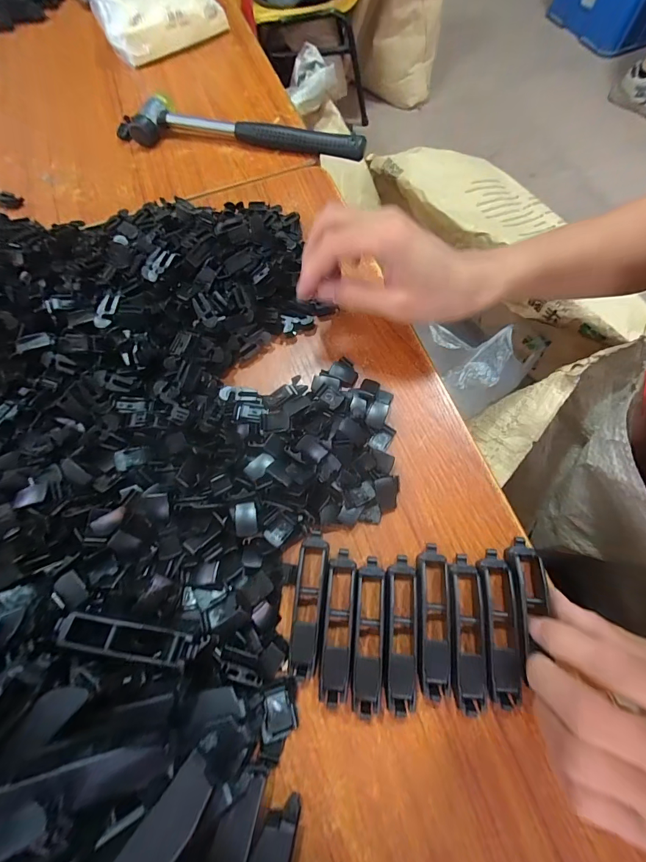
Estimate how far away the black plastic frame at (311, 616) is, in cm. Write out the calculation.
Endpoints: (316, 535), (299, 680)
Physical span: about 8.5 cm
Apparent span = sqrt((316 - 299)^2 + (680 - 535)^2) = 146 px
Focal length: about 370 px
Depth = focal length * physical span / apparent span = 370 * 8.5 / 146 = 21.5 cm
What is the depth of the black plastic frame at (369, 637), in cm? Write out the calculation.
Endpoints: (371, 559), (365, 716)
Physical span: about 8.9 cm
Apparent span = sqrt((371 - 365)^2 + (716 - 559)^2) = 157 px
Depth = focal length * physical span / apparent span = 370 * 8.9 / 157 = 21.0 cm
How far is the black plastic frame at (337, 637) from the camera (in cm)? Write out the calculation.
Endpoints: (341, 552), (334, 704)
Physical span: about 8.8 cm
Apparent span = sqrt((341 - 334)^2 + (704 - 552)^2) = 152 px
Depth = focal length * physical span / apparent span = 370 * 8.8 / 152 = 21.4 cm
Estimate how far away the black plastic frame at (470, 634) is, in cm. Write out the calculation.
Endpoints: (464, 557), (471, 713)
Physical span: about 8.8 cm
Apparent span = sqrt((471 - 464)^2 + (713 - 557)^2) = 156 px
Depth = focal length * physical span / apparent span = 370 * 8.8 / 156 = 20.9 cm
